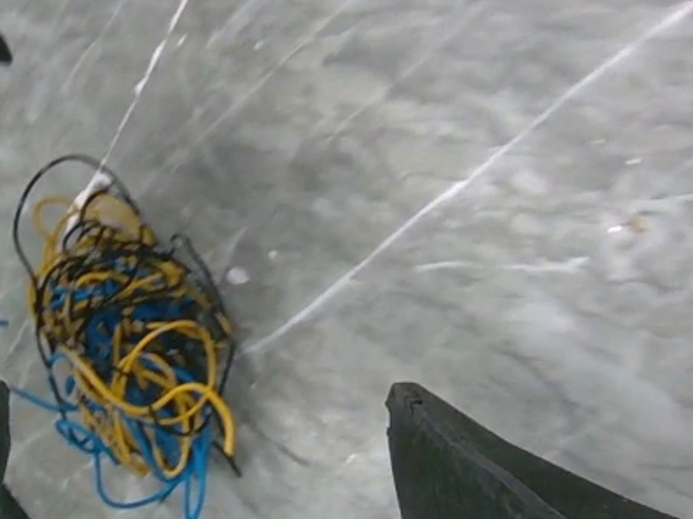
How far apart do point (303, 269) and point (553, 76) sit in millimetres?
92

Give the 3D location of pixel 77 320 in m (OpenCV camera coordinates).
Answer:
(-0.086, 0.019, 0.233)

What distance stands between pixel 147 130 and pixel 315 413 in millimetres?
130

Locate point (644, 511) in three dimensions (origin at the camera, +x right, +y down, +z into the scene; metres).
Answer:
(0.033, 0.028, 0.089)

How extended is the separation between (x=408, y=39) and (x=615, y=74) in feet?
0.202

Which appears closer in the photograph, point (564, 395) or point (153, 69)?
point (564, 395)

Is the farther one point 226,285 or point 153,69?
point 153,69

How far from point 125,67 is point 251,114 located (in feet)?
0.230

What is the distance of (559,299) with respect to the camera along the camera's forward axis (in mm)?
211

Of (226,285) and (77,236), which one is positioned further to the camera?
(77,236)

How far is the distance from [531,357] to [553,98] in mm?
71

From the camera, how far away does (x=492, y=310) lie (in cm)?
21.9

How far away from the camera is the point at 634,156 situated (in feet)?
0.687

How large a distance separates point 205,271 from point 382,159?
0.240 ft

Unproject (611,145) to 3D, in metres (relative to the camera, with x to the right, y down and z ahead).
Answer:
(0.067, -0.029, 0.212)

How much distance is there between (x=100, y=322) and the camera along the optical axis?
0.773ft

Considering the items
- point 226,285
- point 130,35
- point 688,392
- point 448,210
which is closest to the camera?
point 688,392

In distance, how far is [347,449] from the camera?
0.231 meters

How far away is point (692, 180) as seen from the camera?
202 mm

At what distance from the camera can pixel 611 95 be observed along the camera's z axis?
21.4 centimetres

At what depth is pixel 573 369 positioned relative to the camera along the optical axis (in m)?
0.207

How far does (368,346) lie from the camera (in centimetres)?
23.3

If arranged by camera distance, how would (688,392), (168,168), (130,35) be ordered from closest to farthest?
1. (688,392)
2. (168,168)
3. (130,35)
